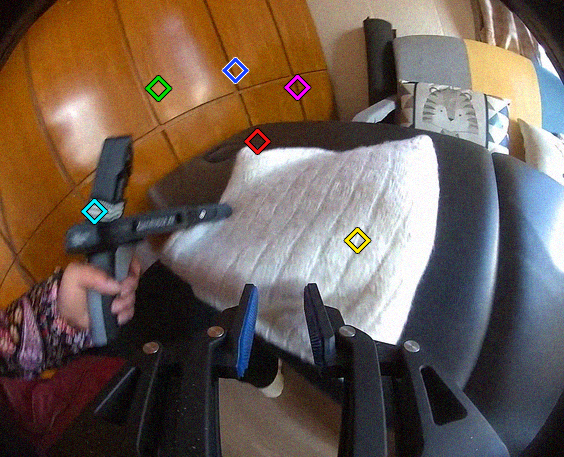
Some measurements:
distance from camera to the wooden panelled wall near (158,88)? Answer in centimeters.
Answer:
Maybe 59.1 cm.
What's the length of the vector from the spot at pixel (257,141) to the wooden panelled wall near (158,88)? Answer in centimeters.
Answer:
Around 48.6 cm, point to point.
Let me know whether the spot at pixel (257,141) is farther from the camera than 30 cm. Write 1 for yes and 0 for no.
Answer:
1
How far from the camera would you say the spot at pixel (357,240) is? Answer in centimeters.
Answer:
It's roughly 14.0 cm from the lens.
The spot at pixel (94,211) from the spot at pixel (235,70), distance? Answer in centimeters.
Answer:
About 97.6 cm apart.
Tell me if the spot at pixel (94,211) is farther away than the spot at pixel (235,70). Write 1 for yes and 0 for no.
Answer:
0
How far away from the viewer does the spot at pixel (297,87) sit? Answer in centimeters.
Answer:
About 104.8 cm.
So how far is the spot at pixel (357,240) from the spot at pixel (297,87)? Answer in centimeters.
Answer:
I'd say 125.7 cm.
